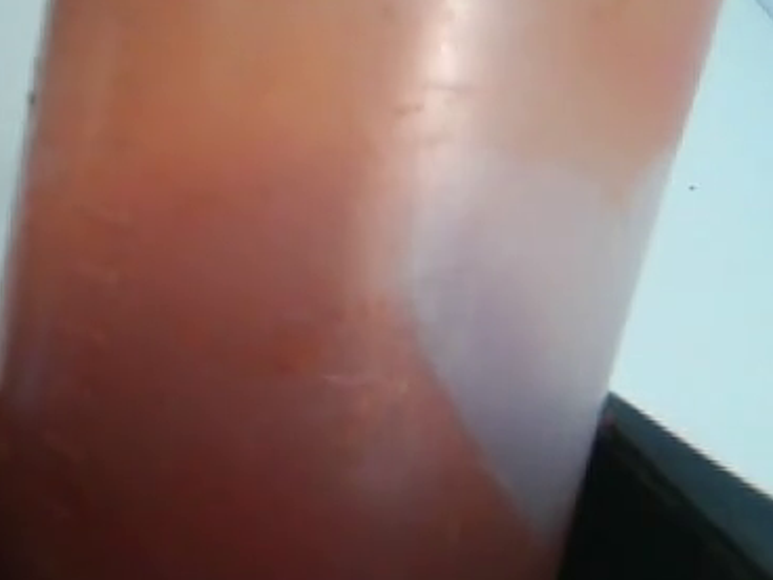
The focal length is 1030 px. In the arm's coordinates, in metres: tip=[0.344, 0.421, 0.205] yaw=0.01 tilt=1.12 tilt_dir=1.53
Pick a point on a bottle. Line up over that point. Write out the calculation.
Bottle: pixel (387, 7)
Spot straight below the gripper: (250, 507)
Error right in the image ≈ 0.000 m
Error up in the image ≈ 0.009 m
Image right, in the arm's axes = (cos(yaw), sin(yaw)) = (cos(0.01), sin(0.01)) = (1.000, 0.010)
Image up, in the arm's axes = (-sin(yaw), cos(yaw)) = (-0.010, 1.000)
Move = error right * image right + error up * image up = 0.000 * (1.000, 0.010) + 0.009 * (-0.010, 1.000) = (0.000, 0.009) m
Target = tip + move = (0.344, 0.421) + (0.000, 0.009) = (0.344, 0.430) m
Length of the move = sqrt(0.000^2 + 0.009^2) = 0.009 m
Already lined up (within 0.02 m)? 0.009 < 0.02, so yes
